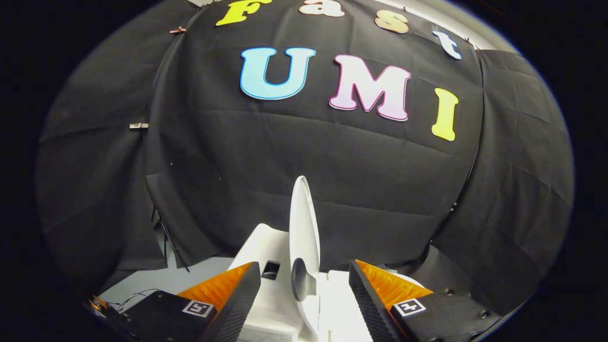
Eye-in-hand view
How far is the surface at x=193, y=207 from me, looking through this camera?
97.8 cm

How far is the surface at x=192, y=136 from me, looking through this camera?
84.2 cm

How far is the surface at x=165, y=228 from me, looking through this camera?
93.2 cm

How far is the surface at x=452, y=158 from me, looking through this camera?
76.2 cm

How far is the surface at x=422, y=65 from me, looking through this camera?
63.9 cm

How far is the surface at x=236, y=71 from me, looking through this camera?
72.6 cm

